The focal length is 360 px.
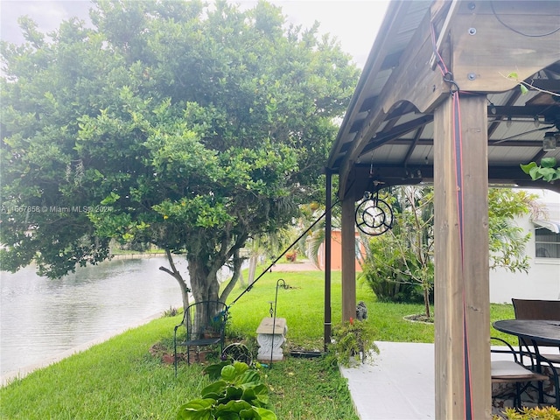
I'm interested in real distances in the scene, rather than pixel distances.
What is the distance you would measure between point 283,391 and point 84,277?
18.5 metres

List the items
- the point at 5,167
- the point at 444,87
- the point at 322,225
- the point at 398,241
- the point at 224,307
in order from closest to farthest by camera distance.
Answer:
1. the point at 444,87
2. the point at 5,167
3. the point at 224,307
4. the point at 398,241
5. the point at 322,225

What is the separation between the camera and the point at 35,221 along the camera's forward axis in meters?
4.24

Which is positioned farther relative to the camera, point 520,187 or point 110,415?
point 520,187

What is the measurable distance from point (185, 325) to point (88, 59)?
12.7 feet

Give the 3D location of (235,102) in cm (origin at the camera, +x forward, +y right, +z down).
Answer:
(445, -54, -131)

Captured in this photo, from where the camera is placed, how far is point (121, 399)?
3.55 meters

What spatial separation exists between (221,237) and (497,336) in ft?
16.2

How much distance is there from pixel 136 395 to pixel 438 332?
3.16 metres

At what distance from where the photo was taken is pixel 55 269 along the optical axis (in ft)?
15.9

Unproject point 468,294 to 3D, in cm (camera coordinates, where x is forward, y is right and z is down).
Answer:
(151, 78, 35)

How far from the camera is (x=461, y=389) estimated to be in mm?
1520

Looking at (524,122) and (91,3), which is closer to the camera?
(524,122)

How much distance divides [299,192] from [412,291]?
5.54 m

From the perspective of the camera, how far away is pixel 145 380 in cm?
408

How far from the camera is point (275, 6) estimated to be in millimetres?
4988

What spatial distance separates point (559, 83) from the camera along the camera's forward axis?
2.30 metres

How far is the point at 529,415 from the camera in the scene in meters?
1.80

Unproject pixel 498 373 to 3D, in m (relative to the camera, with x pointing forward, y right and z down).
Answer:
(2.66, 1.60, 1.19)

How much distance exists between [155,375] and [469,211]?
13.1 ft

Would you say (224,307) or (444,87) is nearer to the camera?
(444,87)

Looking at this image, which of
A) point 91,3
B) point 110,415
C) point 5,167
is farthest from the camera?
point 91,3

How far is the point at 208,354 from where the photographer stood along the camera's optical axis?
4855mm
